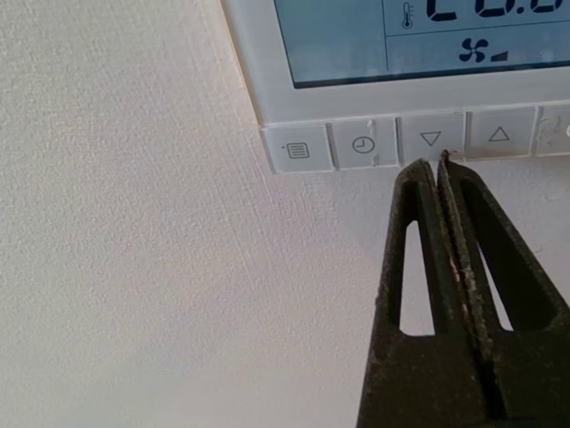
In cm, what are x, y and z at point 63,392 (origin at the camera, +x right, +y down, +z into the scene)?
(-10.2, 8.4, 25.9)

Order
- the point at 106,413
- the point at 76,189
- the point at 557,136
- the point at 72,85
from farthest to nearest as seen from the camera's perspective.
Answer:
1. the point at 106,413
2. the point at 76,189
3. the point at 72,85
4. the point at 557,136

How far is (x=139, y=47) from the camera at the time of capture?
0.424ft

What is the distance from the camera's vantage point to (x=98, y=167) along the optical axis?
0.519ft

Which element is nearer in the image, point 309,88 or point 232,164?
point 309,88

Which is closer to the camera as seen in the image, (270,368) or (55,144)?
(55,144)

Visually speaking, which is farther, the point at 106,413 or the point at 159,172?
the point at 106,413

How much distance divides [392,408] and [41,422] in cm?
26.5

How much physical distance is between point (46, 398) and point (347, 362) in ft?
0.48

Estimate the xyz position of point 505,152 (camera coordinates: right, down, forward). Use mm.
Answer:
(52, -14, 112)

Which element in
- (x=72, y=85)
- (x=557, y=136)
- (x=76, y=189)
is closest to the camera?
(x=557, y=136)

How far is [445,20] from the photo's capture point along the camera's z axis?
94mm

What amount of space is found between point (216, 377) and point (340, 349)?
0.06 m

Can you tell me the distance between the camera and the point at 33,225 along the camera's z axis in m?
0.18

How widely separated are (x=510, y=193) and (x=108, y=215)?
128 mm

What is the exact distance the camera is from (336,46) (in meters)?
0.10

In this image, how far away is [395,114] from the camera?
0.355 feet

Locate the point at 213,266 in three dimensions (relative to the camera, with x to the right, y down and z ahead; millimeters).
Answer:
(-24, 18, 186)

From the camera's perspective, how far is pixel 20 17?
0.13m

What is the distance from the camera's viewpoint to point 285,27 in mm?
99

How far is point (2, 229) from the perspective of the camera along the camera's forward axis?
0.18 metres

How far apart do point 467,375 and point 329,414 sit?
20.2cm

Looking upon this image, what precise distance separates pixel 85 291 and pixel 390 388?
15.5 cm
